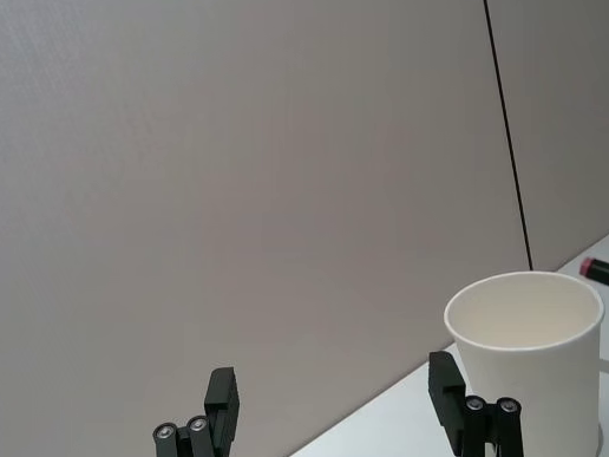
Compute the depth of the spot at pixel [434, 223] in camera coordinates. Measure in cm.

41.5

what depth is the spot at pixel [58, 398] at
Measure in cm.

29.1

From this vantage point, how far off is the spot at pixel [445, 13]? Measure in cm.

39.1

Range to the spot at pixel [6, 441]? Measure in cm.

28.1

